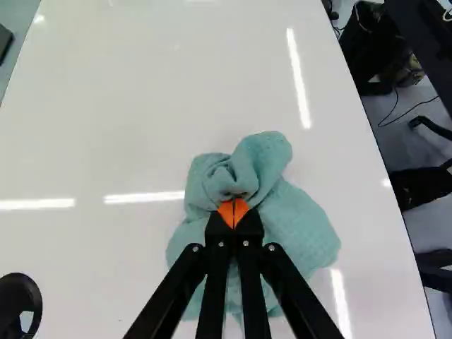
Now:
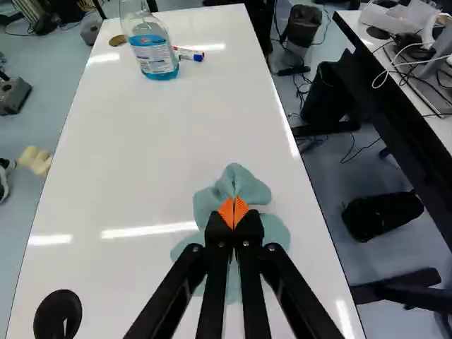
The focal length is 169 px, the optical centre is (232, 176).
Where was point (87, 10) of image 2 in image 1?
out of view
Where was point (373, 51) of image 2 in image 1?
out of view
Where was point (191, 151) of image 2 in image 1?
[196, 83]
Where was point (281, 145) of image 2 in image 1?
[332, 79]
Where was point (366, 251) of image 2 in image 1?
hidden
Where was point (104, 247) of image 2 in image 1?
[70, 218]
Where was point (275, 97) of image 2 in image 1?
[322, 12]
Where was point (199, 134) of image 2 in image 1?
[208, 59]
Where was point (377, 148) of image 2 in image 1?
[411, 116]
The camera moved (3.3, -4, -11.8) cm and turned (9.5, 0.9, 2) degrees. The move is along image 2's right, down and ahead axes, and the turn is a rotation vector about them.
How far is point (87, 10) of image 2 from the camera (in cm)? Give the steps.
In image 1: out of view, so can't triangulate
Depth by eye ≈ 226.0 cm
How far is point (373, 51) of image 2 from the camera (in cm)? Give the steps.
In image 1: out of view, so can't triangulate
Depth by eye ≈ 56.0 cm
